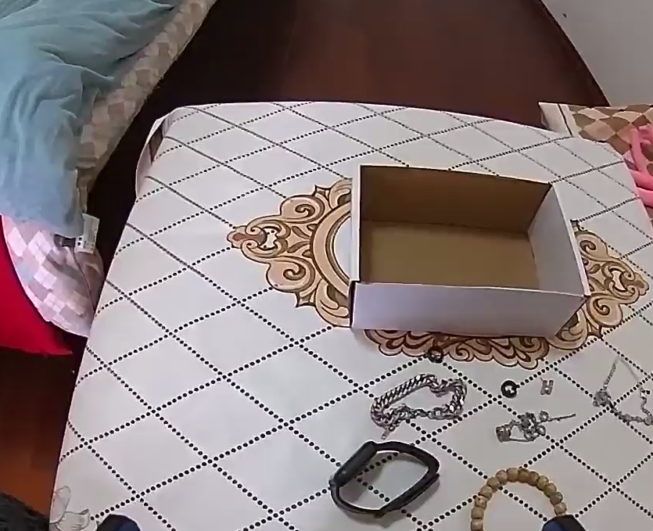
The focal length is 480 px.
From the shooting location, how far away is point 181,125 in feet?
1.80

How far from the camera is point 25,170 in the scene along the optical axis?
425 mm

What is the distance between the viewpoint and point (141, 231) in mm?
453

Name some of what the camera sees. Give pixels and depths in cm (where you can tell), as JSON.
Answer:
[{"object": "thin silver chain", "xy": [623, 394]}, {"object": "wooden bead bracelet", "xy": [518, 515]}, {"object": "silver chain bracelet", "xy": [419, 401]}, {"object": "table", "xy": [193, 394], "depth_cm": 35.2}, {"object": "empty white cardboard box", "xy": [463, 308], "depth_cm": 34.8}, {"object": "black wristband", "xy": [385, 476], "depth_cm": 31.5}]

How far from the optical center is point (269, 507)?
303mm

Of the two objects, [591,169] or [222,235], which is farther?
[591,169]

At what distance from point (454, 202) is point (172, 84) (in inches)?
49.20

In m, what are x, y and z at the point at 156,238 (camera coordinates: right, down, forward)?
(-0.162, -0.031, 0.445)

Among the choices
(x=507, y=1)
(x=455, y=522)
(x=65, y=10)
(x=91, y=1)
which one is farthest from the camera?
(x=507, y=1)

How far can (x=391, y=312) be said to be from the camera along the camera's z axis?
0.36 metres

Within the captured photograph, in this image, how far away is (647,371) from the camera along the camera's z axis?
363 millimetres

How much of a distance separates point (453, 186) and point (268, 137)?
0.734 feet

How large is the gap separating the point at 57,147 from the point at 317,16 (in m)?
1.49

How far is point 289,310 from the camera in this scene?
1.299ft

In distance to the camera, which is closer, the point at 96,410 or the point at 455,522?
the point at 455,522

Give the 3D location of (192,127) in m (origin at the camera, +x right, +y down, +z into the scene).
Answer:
(-0.157, -0.171, 0.545)

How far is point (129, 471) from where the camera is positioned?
31.5 centimetres

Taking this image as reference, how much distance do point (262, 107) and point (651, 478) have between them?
56.5 cm
